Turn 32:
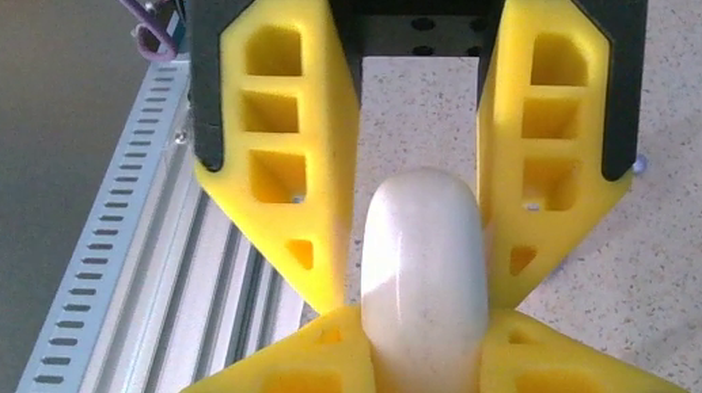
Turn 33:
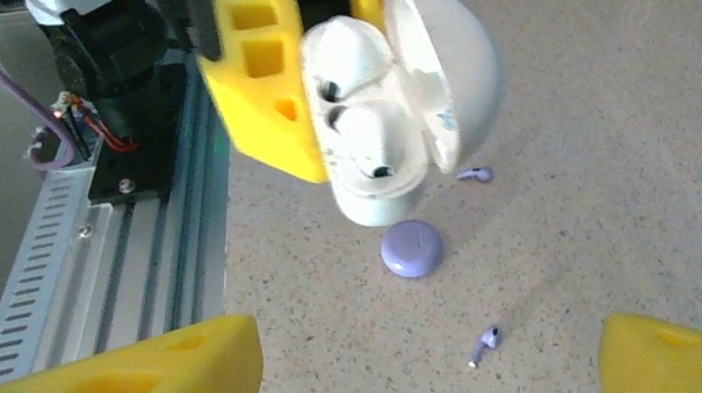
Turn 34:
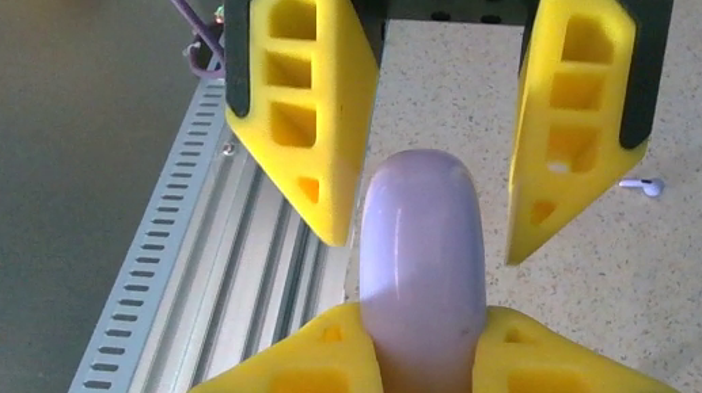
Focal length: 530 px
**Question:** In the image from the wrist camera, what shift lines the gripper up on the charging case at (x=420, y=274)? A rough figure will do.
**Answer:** 2mm left, 21mm up.

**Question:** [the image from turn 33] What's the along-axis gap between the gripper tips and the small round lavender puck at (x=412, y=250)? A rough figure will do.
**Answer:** 269mm.

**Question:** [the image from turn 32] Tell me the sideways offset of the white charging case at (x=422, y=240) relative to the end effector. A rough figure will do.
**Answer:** 1mm left.

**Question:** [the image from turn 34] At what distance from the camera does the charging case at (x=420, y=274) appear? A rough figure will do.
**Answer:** 78mm.

